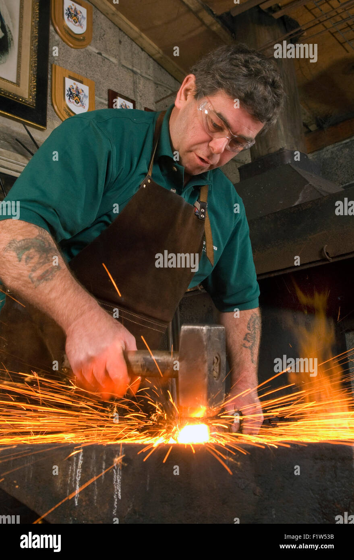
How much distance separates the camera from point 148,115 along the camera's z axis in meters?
1.46

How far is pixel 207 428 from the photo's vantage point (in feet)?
3.14

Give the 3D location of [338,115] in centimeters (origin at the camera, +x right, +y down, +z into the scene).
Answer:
(127, -130, 353)

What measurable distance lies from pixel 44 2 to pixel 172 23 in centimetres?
86

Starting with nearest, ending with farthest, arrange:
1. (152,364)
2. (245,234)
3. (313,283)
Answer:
(152,364) < (245,234) < (313,283)

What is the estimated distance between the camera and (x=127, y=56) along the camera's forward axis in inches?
123

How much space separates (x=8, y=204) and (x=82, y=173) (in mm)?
205

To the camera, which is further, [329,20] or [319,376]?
[329,20]

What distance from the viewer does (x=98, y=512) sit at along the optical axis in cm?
72

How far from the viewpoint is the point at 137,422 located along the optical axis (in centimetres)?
120

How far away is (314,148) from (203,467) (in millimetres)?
3365

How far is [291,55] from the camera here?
2.93m

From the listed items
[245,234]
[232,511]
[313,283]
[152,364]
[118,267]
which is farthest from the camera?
[313,283]

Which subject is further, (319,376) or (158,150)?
(319,376)

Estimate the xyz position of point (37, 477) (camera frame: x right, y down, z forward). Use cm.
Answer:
(-24, 33, 76)

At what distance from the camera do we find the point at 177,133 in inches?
55.9

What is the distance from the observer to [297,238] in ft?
6.60

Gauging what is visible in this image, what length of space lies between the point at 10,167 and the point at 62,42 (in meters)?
1.04

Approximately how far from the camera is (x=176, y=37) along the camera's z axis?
315 cm

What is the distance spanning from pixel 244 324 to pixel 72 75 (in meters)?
1.94

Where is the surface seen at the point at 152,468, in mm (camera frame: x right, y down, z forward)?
(-39, 297, 707)

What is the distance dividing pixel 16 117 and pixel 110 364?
1.92 m

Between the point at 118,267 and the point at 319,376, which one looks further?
the point at 319,376
